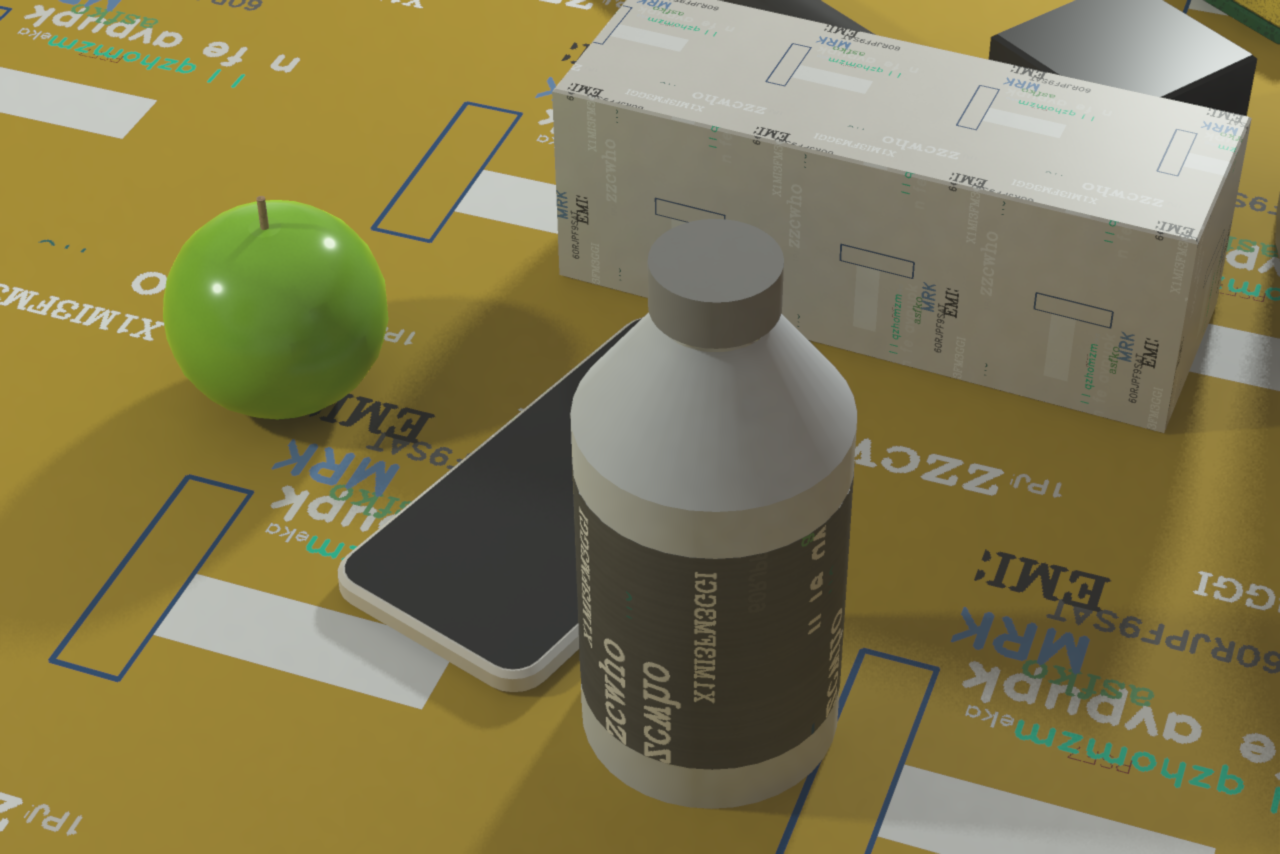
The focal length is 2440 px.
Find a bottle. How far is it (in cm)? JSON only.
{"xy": [712, 530], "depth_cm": 54.5}
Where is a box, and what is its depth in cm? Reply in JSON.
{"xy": [910, 197], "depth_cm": 69.5}
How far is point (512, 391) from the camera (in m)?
0.729
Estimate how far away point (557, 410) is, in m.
0.710
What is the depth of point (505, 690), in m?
0.637
